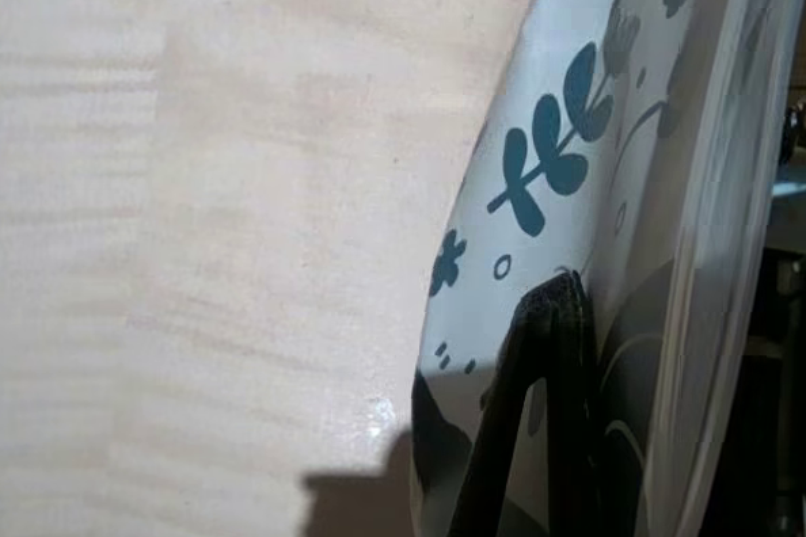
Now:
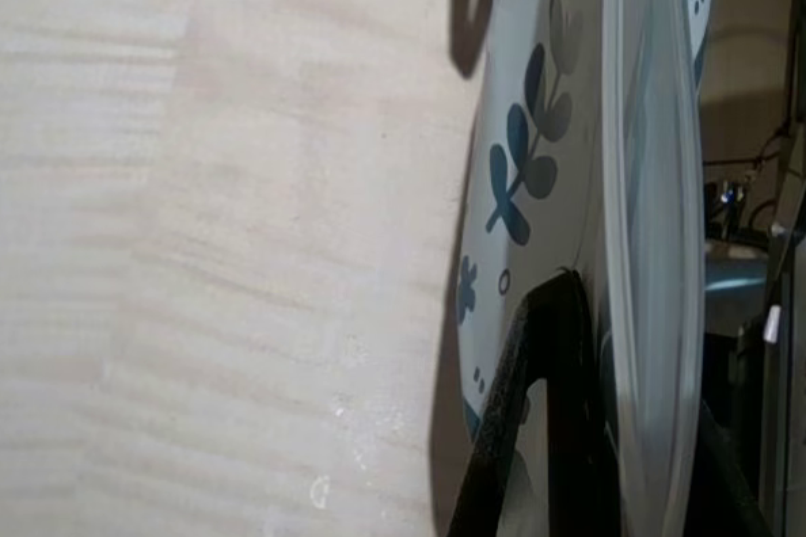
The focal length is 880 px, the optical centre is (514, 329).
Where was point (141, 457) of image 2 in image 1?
out of view
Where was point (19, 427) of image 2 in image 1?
[27, 521]
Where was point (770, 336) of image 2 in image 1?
out of view
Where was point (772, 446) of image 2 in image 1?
out of view
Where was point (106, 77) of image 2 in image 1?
[81, 111]
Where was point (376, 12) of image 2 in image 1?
[380, 6]
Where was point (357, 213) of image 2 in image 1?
[371, 254]
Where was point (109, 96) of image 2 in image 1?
[86, 134]
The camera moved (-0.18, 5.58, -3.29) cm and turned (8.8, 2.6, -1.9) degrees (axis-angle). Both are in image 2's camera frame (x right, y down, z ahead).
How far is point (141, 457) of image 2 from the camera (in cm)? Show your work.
Same point in image 1: out of view, so can't triangulate
Depth: about 26.1 cm
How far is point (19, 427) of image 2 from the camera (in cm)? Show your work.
Same point in image 1: (27, 521)
Lens distortion: small
Without the rotation = (27, 521) rotated by (-8.8, -2.6, 1.9) degrees = (-60, 658)
Shift in y = 658 - 427 = 231 px
Pixels from centre = 658 - 329 = 329 px
Depth = (focal length * move down - pixels from centre * move ahead) / shift = (880 * 5.58 - 329 * (-3.29)) / 231 = (4910.4 - (-1082.41)) / 231 = 5992.81 / 231 = 25.9 cm
